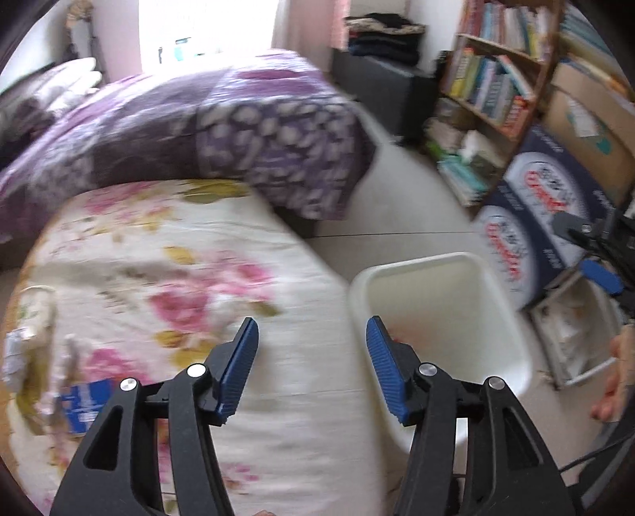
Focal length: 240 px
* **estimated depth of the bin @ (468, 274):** 32.1 centimeters
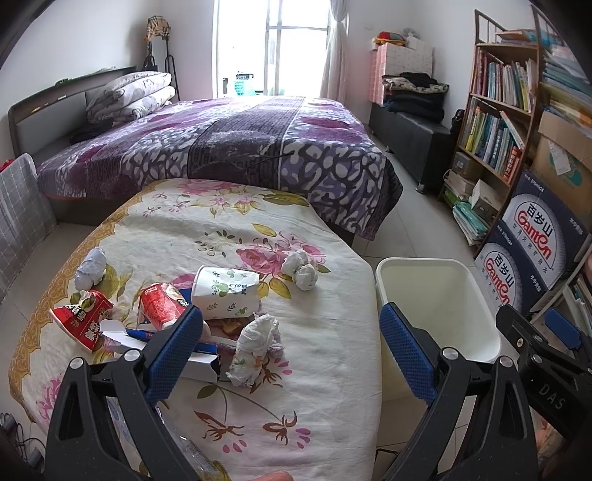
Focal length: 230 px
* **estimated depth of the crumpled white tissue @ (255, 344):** 22.3 centimeters
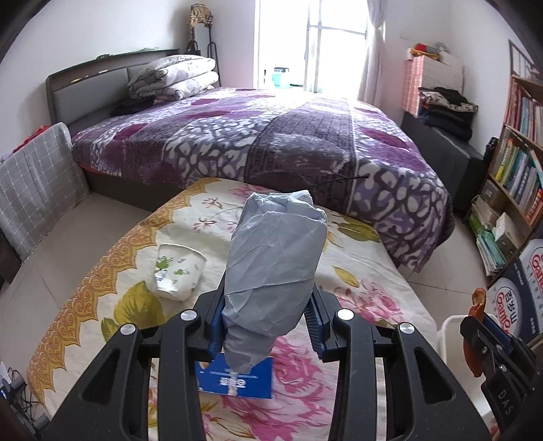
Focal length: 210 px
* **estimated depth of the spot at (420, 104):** 117.7 centimeters
